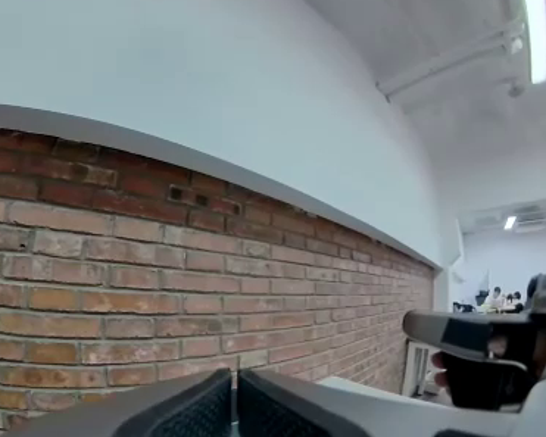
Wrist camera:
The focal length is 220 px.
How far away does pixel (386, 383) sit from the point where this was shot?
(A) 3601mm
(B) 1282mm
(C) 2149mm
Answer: (B)
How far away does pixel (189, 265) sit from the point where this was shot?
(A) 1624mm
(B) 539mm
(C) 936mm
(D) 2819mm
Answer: (B)
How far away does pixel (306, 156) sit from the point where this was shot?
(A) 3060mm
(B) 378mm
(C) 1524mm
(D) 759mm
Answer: (D)
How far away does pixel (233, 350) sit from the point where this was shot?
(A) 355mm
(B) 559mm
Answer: (B)
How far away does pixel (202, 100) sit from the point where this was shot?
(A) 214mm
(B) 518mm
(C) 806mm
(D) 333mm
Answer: (B)
